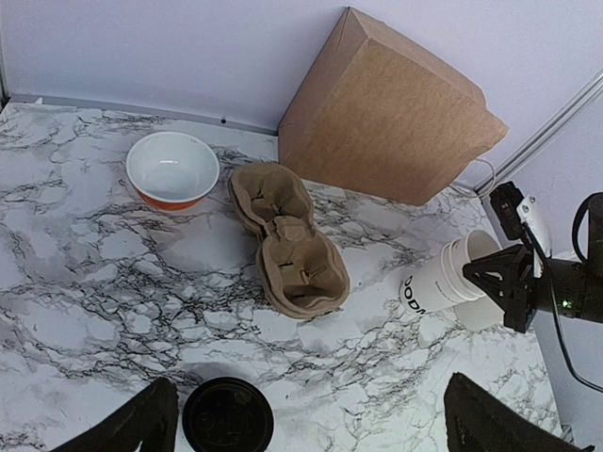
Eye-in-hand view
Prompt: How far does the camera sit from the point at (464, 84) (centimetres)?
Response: Close to 44.0 cm.

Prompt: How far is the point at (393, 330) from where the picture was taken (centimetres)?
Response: Estimated at 43.8 cm.

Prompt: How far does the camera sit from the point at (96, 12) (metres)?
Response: Maybe 0.313 m.

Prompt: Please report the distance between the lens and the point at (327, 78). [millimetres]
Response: Maybe 401 mm.

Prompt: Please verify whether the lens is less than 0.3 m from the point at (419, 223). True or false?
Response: False

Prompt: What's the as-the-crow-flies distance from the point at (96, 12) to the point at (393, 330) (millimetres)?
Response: ~642 mm

